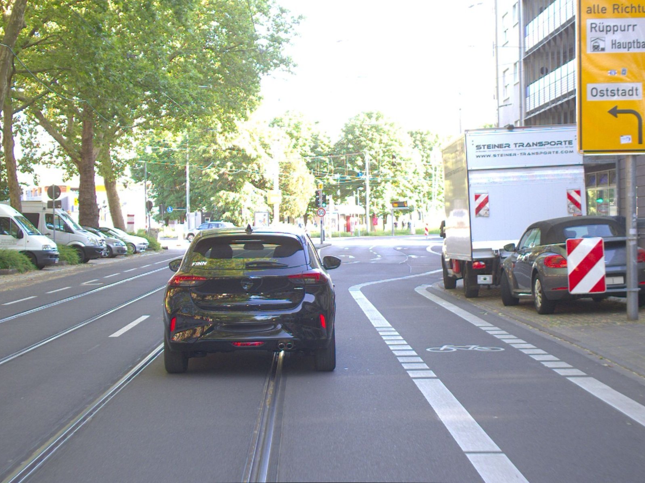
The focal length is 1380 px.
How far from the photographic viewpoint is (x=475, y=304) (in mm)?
24772

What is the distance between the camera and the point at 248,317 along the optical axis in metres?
12.7

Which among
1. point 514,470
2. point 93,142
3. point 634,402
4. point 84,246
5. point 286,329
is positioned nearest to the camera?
point 514,470

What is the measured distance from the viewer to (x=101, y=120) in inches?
2808

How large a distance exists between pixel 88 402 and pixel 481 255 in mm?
14540

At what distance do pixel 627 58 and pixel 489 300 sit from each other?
7609 mm

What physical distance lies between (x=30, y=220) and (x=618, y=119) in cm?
3251

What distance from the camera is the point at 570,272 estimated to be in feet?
62.6

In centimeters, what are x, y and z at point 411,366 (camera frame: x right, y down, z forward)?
(91, 128, 1421)

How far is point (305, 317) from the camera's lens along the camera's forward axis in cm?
1288

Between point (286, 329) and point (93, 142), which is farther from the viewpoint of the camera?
point (93, 142)

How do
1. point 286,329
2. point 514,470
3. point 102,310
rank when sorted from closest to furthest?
point 514,470 < point 286,329 < point 102,310

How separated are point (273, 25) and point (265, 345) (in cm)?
6585

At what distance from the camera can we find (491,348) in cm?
1605

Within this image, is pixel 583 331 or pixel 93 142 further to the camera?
pixel 93 142

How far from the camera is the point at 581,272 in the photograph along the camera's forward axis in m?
19.1

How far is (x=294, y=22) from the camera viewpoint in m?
76.3

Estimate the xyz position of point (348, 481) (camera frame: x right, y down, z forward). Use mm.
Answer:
(154, 1400, 8121)

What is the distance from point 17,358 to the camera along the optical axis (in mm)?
15847

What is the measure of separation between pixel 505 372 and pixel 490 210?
11775 millimetres

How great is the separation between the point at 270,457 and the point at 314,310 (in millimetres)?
3785

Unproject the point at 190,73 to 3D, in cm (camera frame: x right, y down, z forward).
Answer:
(-654, -829, 6834)

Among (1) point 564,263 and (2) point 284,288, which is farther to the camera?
(1) point 564,263
